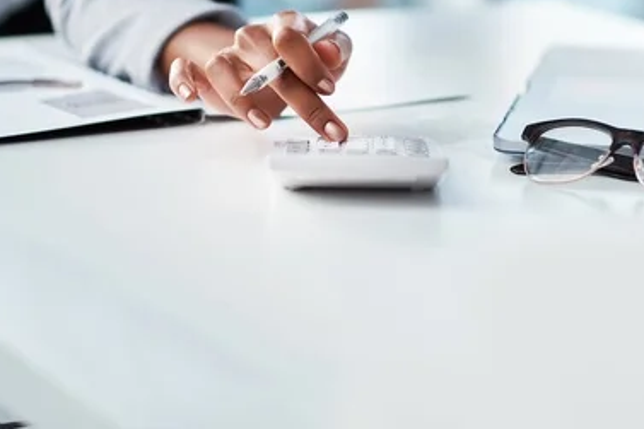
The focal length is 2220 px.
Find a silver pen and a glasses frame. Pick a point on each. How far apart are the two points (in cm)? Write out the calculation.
Silver pen: at (281, 62), depth ~ 139.5 cm
Glasses frame: at (636, 146), depth ~ 132.5 cm
Gap across the image ~ 22.2 cm
Depth gap = 139.5 - 132.5 = 7.0 cm
Total distance = sqrt(gap across the image**2 + depth gap**2) = sqrt(22.2**2 + 7.0**2) = 23.3 cm
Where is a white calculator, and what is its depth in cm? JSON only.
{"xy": [359, 163], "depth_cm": 129.1}
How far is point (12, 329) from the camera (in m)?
1.09
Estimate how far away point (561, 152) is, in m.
1.35
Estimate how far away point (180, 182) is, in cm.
134.0
